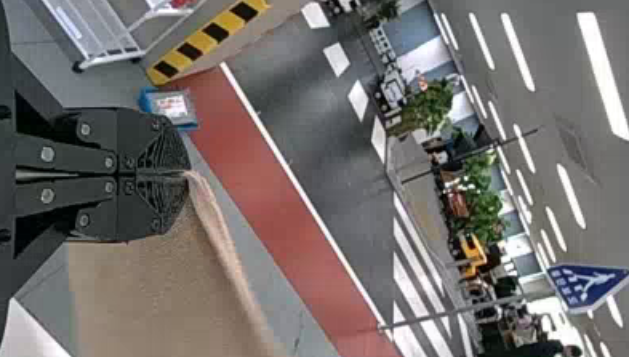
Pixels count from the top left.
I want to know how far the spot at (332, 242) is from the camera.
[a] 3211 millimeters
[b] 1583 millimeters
[a]
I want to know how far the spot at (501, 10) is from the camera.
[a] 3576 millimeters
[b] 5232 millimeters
[b]
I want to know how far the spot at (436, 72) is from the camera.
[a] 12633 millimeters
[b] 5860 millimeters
[a]
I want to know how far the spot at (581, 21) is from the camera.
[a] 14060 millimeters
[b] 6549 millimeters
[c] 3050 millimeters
[c]
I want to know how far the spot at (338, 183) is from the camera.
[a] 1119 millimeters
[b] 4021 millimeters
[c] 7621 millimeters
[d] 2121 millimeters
[b]
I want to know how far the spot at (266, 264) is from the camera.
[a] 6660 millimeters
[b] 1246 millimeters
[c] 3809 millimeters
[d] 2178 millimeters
[d]
